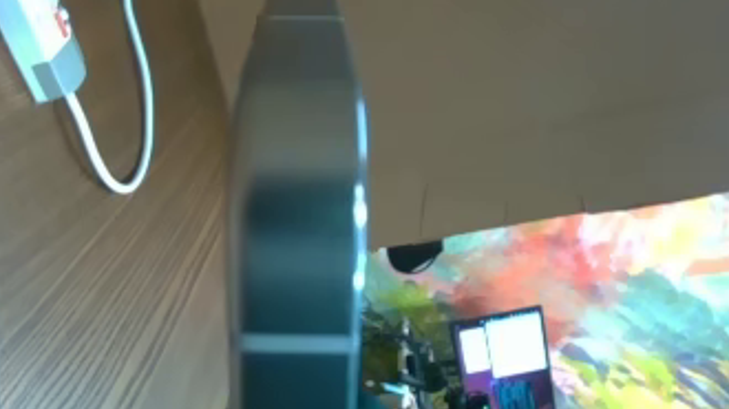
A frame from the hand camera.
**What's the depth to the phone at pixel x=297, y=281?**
5.5 cm.

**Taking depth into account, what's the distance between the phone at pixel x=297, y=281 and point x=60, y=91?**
49.3 cm.

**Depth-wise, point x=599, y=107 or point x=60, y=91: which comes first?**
Point x=60, y=91.

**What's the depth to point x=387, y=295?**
254.2 cm.

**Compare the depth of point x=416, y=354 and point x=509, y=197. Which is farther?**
Point x=416, y=354.

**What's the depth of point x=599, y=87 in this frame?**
91.4 cm.

